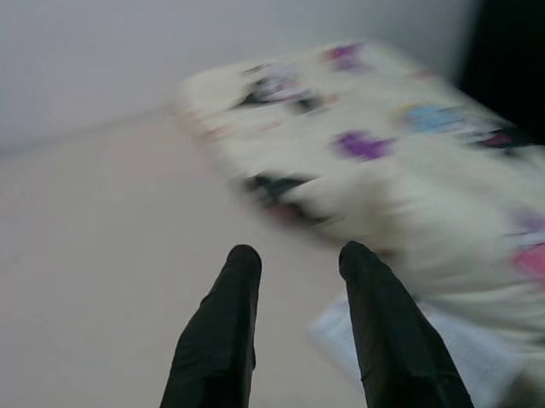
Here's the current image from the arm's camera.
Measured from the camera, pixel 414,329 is 70 millimetres away.
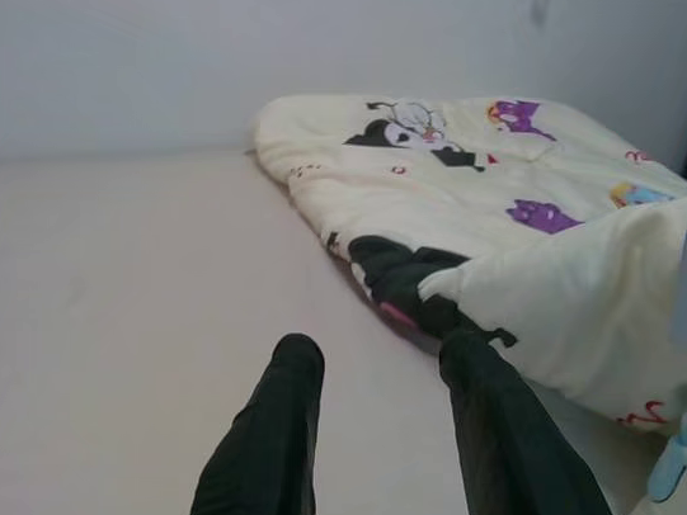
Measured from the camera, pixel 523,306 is 338 millimetres away.
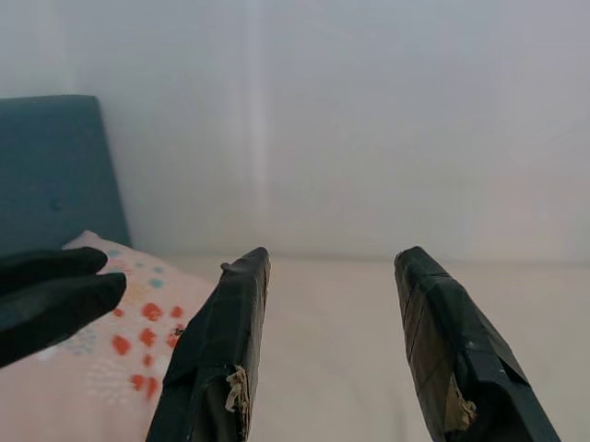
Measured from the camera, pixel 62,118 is 784 millimetres away.
